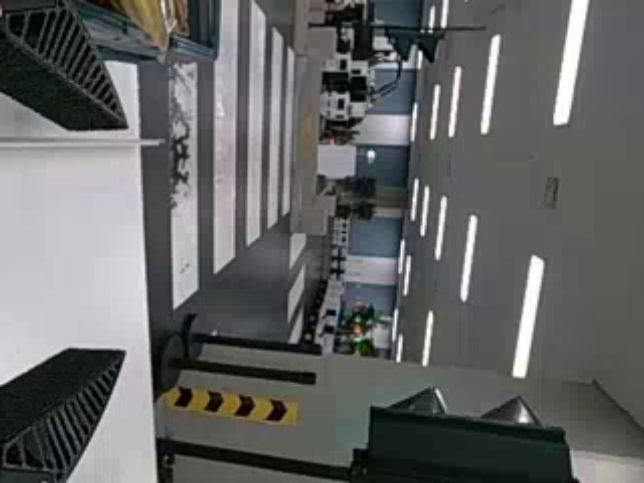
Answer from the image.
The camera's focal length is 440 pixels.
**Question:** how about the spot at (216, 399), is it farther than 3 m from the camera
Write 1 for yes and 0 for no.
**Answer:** 0

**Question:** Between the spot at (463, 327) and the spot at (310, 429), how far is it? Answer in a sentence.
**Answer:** Measured in 3D, the distance from the spot at (310, 429) to the spot at (463, 327) is 4.47 m.

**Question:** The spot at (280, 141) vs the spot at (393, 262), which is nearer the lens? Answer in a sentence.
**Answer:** Looking at the spot at (280, 141) and the spot at (393, 262), what sits nearer the lens is the spot at (280, 141).

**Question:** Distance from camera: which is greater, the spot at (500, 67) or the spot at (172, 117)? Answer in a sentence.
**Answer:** Of the spot at (500, 67) and the spot at (172, 117), the camera is farther from the spot at (500, 67).

